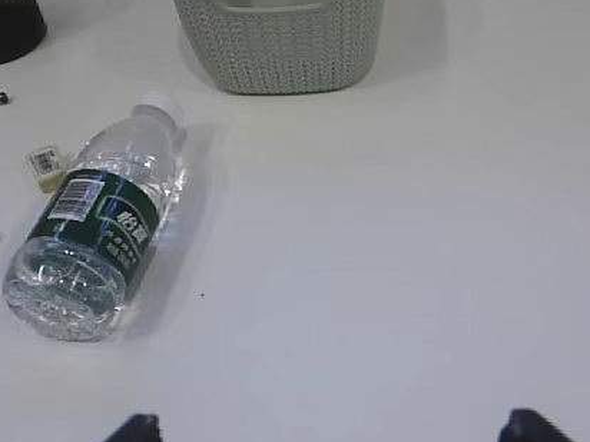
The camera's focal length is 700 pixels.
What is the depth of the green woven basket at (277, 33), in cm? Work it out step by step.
Real span ≈ 13.7 cm
Edge pixels: (184, 32), (378, 32)
Span in pixels = 378 - 184 = 194 px
Depth = focal length × real span / span in pixels = 700 × 13.7 / 194 = 49.4 cm
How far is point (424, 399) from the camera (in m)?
0.365
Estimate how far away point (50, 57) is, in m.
0.581
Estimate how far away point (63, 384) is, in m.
0.385
